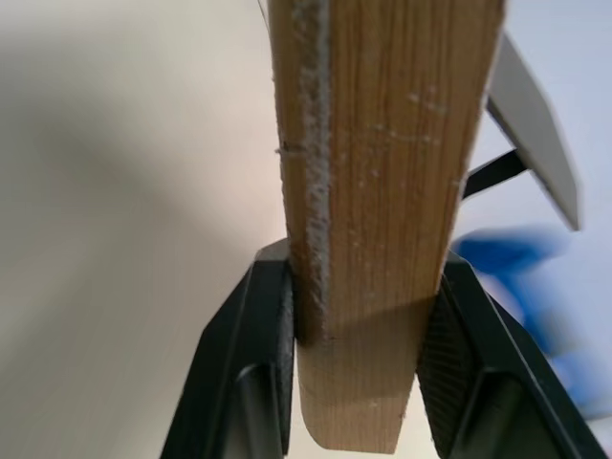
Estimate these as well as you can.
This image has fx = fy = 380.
Distance of the point at x=421, y=359 relative to the point at x=470, y=326? In cm, please.
Answer:
That's roughly 2.2 centimeters.
What's the distance from my viewpoint to the point at x=421, y=359? In cm, please.
Answer:
That's 7.9 centimeters.
Is the point at x=395, y=416 in excess of 4 centimeters from the lens? Return a boolean.
Answer:
true
Quick sanity check: the point at x=437, y=250 more than 8.2 centimeters out from the camera? Return a boolean.
Answer:
false
Need depth of the point at x=314, y=243 from the camera. In cm, please.
Answer:
Estimated at 6.3 centimeters.
